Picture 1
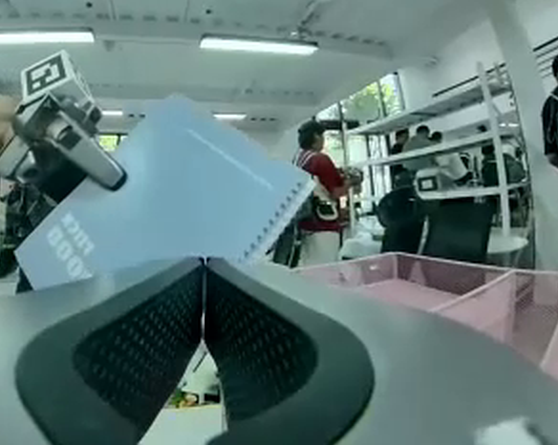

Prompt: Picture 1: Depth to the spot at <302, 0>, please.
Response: about 2.16 meters

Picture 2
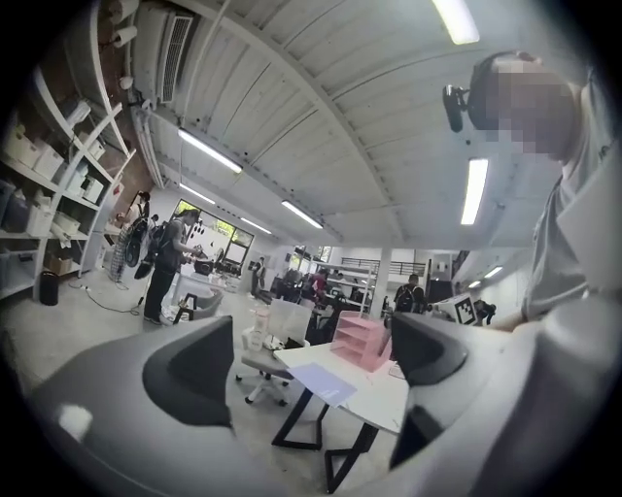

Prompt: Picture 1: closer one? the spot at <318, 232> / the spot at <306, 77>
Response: the spot at <318, 232>

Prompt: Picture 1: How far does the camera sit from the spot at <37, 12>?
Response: about 1.57 meters

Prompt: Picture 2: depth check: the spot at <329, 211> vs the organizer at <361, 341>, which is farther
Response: the spot at <329, 211>

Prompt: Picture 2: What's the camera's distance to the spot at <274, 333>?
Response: about 1.35 meters

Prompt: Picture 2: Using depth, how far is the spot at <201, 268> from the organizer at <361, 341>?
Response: about 2.13 meters

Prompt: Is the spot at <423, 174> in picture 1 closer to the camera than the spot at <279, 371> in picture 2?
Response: nope

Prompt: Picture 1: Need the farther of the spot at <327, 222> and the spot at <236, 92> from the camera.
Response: the spot at <236, 92>

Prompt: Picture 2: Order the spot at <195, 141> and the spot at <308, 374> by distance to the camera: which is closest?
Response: the spot at <308, 374>

